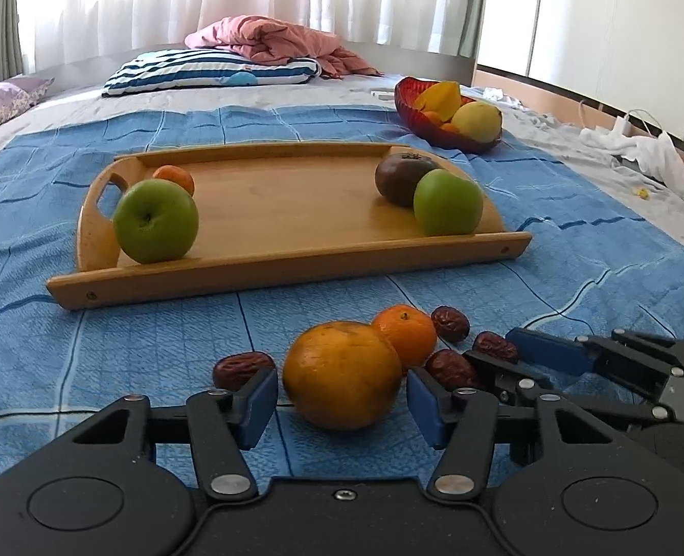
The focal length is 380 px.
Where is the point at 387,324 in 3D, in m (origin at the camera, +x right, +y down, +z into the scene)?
(0.023, 0.024, 0.195)

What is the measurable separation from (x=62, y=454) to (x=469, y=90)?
174.3 cm

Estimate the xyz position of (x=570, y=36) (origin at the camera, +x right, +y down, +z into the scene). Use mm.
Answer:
(868, -923, 1039)

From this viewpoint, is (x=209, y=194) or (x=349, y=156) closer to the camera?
(x=209, y=194)

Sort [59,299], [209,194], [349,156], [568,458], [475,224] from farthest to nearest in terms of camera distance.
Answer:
[349,156] > [209,194] > [475,224] > [59,299] > [568,458]

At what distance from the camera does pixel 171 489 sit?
55 millimetres

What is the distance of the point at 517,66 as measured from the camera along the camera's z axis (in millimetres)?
1347

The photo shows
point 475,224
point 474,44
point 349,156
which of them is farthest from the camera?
point 474,44

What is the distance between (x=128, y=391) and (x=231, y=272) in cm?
9.8

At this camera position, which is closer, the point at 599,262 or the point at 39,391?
the point at 39,391

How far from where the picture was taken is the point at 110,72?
1260 millimetres

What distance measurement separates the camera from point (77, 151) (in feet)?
1.319

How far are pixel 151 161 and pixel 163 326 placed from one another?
0.893ft

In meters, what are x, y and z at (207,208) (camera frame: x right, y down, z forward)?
(-0.120, -0.062, 0.322)

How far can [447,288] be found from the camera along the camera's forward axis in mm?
271

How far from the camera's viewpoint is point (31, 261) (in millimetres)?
234

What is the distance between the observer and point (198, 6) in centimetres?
124.9

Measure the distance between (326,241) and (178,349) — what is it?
0.146 meters

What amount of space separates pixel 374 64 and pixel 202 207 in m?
1.673

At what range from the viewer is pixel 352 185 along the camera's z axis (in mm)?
393

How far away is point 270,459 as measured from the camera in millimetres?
149

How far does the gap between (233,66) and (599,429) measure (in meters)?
1.230

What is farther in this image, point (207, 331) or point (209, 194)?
point (209, 194)
